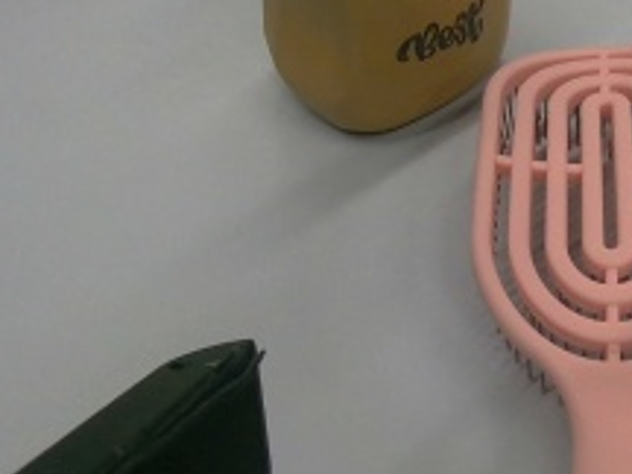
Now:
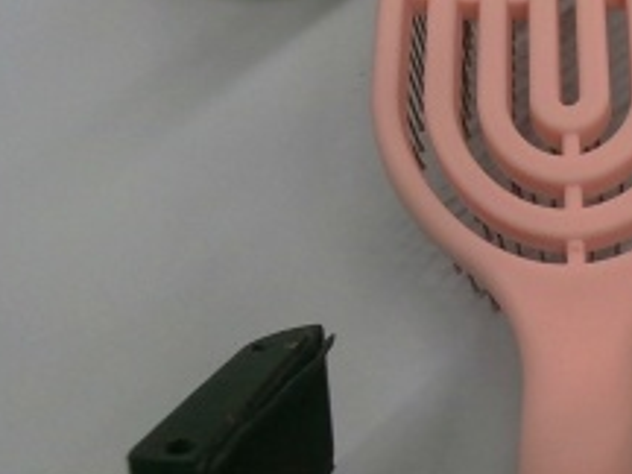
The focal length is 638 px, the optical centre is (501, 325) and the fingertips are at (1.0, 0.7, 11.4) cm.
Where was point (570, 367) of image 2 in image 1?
[607, 438]
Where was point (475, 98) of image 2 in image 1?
[542, 239]
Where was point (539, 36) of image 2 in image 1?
[589, 199]
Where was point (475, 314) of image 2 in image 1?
[528, 394]
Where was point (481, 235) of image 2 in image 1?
[545, 336]
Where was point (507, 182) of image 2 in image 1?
[564, 300]
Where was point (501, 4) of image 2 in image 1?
[563, 174]
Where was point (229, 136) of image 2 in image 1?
[335, 248]
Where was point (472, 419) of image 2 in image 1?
out of view
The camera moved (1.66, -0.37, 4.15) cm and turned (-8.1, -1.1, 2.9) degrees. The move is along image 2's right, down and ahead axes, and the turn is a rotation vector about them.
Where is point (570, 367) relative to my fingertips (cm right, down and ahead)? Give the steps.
Match in image 1: (607, 438)
Lens distortion: small
With the camera's turn undone = (607, 438) rotated by (8.1, 1.1, -2.9) degrees = (621, 341)
Shift in x = 621 - 570 = 51 px
Pixels from centre = 621 - 501 = 120 px
Depth = (focal length * move right - pixels from centre * move ahead) / shift = (638 * 1.66 - 120 * 4.15) / 51 = (1059.08 - 498) / 51 = 561.08 / 51 = 11.0 cm
Right of the camera = (x - centre x) * depth / focal length = (570 - 501) * 11.0 / 638 = 1.2 cm
Down from the camera = (y - centre y) * depth / focal length = (367 - 325) * 11.0 / 638 = 0.7 cm
From the fingertips = (right, down, depth) - fingertips = (1.2, 0.7, 11.0) - (1.0, 0.7, 11.4) = (0.2, 0.0, -0.4) cm
Would the fingertips close on that exact spot? yes
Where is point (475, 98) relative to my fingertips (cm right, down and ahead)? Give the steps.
Match in image 1: (542, 239)
Lens distortion: small
With the camera's turn undone = (542, 239) rotated by (8.1, 1.1, -2.9) degrees = (549, 142)
Shift in x = 549 - 475 = 74 px
Pixels from centre = 549 - 501 = 48 px
Depth = (focal length * move right - pixels from centre * move ahead) / shift = (638 * 1.66 - 48 * 4.15) / 74 = (1059.08 - 199.2) / 74 = 859.88 / 74 = 11.6 cm
Right of the camera = (x - centre x) * depth / focal length = (475 - 501) * 11.6 / 638 = -0.5 cm
Down from the camera = (y - centre y) * depth / focal length = (98 - 325) * 11.6 / 638 = -4.1 cm
From the fingertips = (right, down, depth) - fingertips = (-0.5, -4.1, 11.6) - (1.0, 0.7, 11.4) = (-1.5, -4.8, 0.2) cm
Would the fingertips close on that exact spot? no
